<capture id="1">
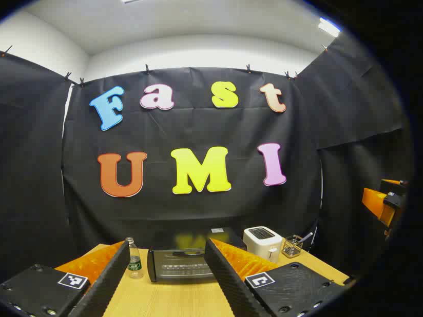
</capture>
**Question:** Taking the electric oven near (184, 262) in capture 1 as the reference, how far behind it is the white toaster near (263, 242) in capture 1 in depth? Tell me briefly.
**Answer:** 11.1 cm behind.

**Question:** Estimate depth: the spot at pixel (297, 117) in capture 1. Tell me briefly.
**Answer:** 105.1 cm from the camera.

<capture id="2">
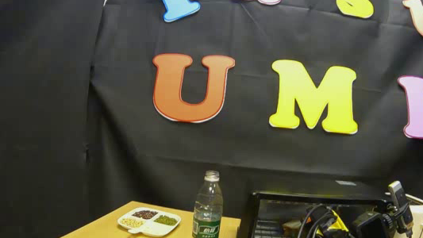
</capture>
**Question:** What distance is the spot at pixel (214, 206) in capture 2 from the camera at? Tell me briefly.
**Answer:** Depth: 47.5 cm.

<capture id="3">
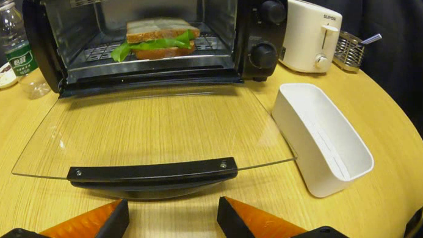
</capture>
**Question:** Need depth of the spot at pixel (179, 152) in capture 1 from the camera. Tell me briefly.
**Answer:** 93.1 cm from the camera.

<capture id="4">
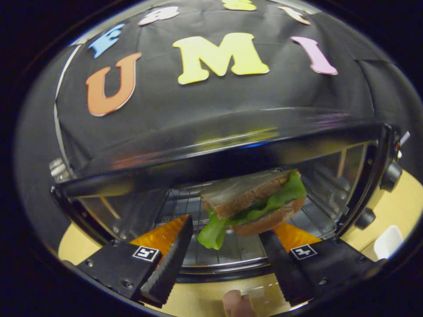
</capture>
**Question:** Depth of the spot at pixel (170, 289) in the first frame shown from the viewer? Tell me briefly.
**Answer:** Roughly 37.1 cm.

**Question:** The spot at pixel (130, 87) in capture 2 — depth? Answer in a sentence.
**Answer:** I'd estimate 93.4 cm.

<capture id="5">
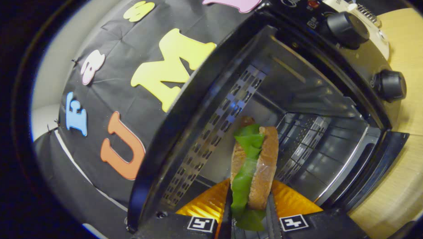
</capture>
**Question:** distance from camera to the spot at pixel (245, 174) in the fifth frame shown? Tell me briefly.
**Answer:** Looks like 10.2 cm.

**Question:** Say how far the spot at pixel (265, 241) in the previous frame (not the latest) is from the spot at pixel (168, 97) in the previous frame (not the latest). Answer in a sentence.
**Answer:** They're about 52.9 cm apart.

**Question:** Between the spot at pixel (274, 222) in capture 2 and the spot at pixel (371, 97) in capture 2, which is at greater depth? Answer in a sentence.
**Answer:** My answer is the spot at pixel (371, 97) in capture 2.

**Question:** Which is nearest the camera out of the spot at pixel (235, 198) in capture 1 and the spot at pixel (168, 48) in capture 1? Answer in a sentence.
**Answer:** The spot at pixel (235, 198) in capture 1 is closest.

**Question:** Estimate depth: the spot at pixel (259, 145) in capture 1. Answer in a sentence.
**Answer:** The depth is 100.0 cm.

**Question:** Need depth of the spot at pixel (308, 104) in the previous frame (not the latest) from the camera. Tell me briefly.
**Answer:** Roughly 43.3 cm.

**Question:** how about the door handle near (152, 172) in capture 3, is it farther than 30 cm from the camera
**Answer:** no

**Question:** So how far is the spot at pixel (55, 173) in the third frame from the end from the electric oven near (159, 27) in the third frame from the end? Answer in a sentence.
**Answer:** The distance is about 23.0 cm.

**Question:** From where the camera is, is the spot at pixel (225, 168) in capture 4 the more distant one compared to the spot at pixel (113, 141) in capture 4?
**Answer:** no

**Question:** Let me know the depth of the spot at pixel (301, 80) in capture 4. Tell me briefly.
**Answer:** About 40.0 cm.

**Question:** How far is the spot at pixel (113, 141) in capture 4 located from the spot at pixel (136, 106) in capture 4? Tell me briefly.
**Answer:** roughly 18.2 cm

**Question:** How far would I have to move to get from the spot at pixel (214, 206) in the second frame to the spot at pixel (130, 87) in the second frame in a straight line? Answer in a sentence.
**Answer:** I'd say 65.1 cm.

